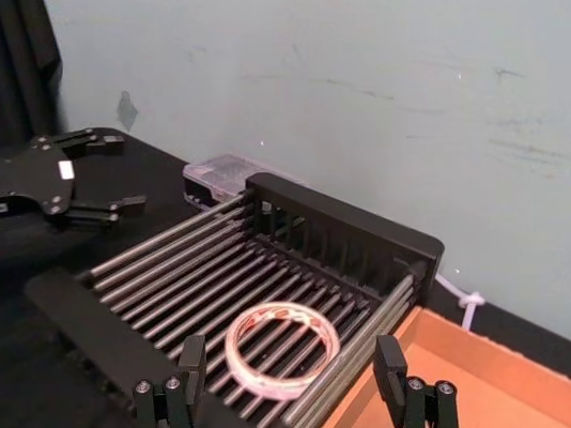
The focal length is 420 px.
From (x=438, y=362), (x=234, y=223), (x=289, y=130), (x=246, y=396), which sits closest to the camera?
(x=246, y=396)

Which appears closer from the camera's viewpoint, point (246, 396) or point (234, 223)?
point (246, 396)

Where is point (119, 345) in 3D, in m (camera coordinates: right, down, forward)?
(-0.101, 0.079, 0.250)

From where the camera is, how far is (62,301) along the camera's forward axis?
11.04 inches

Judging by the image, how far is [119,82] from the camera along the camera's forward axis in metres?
0.764

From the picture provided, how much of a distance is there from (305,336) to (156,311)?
0.136m

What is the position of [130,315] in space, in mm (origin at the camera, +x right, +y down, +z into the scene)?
(-138, 90, 370)

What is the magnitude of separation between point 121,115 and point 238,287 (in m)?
0.538

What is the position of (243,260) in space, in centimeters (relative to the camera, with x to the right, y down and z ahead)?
(-4.6, 5.1, 45.5)

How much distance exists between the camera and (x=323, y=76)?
1.581ft

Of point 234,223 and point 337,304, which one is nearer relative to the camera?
point 337,304

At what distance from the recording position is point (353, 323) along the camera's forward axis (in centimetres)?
37.8

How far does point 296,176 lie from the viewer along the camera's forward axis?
56.1 cm

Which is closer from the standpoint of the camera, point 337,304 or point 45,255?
point 337,304

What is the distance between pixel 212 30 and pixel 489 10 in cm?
35.3

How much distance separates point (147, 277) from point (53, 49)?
0.722 meters

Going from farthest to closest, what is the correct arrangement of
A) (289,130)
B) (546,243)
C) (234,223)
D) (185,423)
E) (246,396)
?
(289,130), (234,223), (546,243), (246,396), (185,423)

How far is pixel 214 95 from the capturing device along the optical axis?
2.007ft

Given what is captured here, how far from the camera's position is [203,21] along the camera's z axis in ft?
1.885

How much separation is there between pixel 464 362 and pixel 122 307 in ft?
0.966

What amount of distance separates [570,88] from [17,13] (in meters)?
0.945

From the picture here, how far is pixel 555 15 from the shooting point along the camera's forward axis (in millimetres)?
327

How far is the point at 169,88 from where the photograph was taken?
0.674 metres
